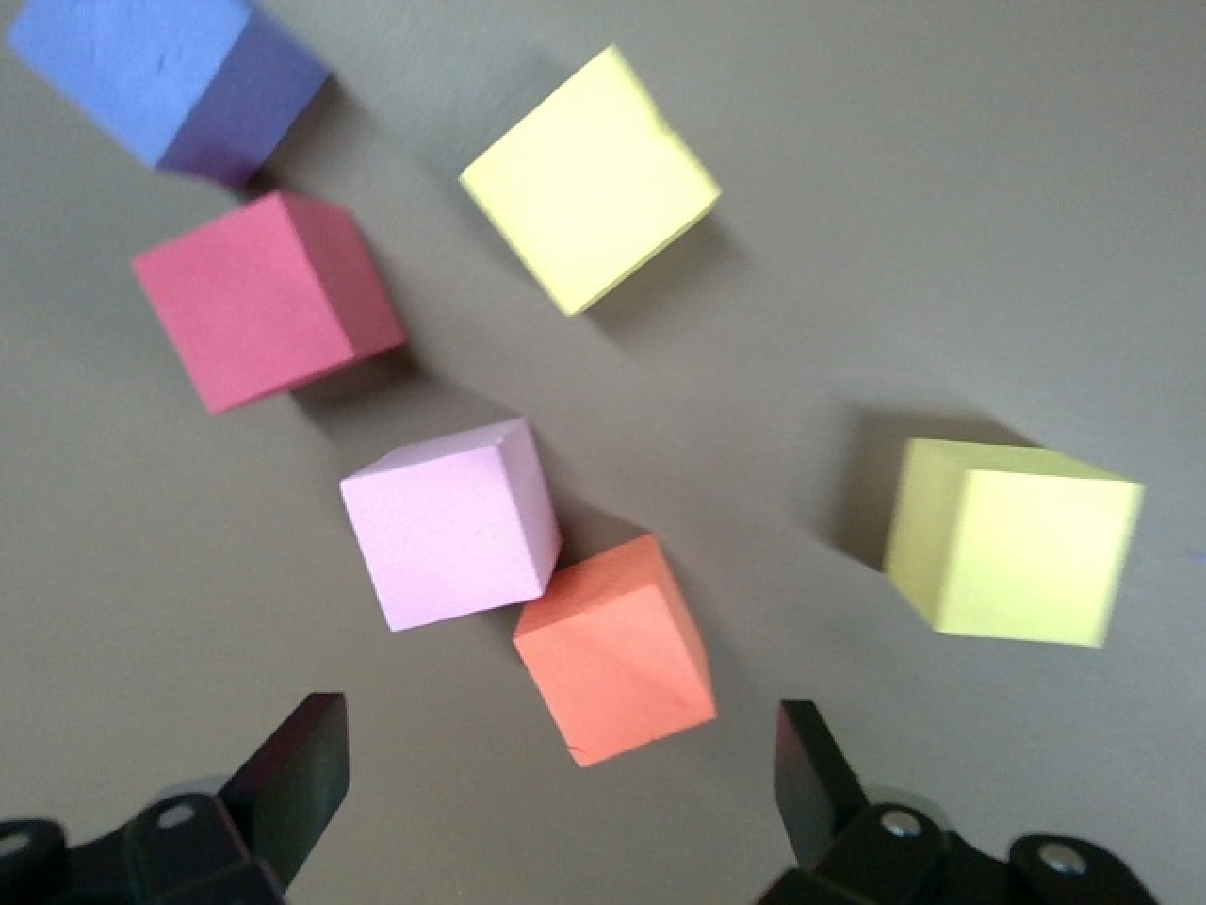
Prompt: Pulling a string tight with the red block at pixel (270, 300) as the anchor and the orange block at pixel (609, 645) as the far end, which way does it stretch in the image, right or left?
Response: right

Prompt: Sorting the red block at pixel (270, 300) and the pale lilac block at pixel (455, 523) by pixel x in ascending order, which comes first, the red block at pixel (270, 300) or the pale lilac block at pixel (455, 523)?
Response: the red block

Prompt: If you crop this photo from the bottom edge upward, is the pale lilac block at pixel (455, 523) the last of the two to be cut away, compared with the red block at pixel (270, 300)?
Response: no

